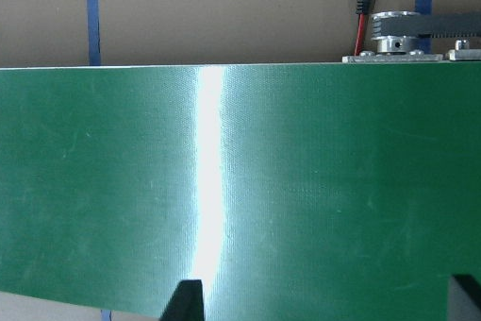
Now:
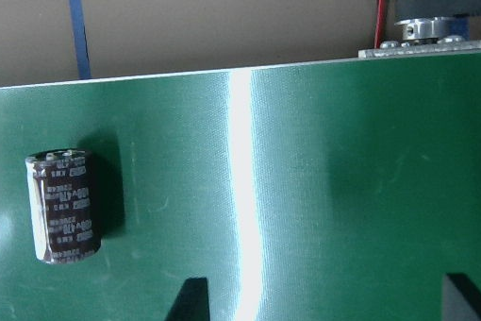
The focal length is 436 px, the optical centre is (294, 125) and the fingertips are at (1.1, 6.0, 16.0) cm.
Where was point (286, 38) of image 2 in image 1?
[280, 44]
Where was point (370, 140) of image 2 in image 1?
[344, 129]
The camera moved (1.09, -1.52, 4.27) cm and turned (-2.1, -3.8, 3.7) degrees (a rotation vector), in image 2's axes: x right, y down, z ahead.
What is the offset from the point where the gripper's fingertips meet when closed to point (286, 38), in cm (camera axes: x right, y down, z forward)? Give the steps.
Match in image 1: (280, 44)
Lens distortion: small
With the camera's turn undone = (280, 44) rotated by (2.1, 3.8, -3.7) degrees = (303, 28)
Parallax in x = 303 - 286 = 17 px
Pixels from centre = 303 - 294 = 9 px
Depth = (focal length · move right - pixels from centre · move ahead) / parallax = (436 · 1.09 - 9 · 4.27) / 17 = (475.24 - 38.43) / 17 = 436.81 / 17 = 25.7 cm
Right of the camera = (x - centre x) · depth / focal length = (286 - 294) · 25.7 / 436 = -0.5 cm
Down from the camera = (y - centre y) · depth / focal length = (38 - 125) · 25.7 / 436 = -5.1 cm
From the fingertips = (right, down, depth) - fingertips = (-0.5, -5.1, 25.7) - (1.1, 6.0, 16.0) = (-1.6, -11.1, 9.7) cm
Is that point where the fingertips would close? no
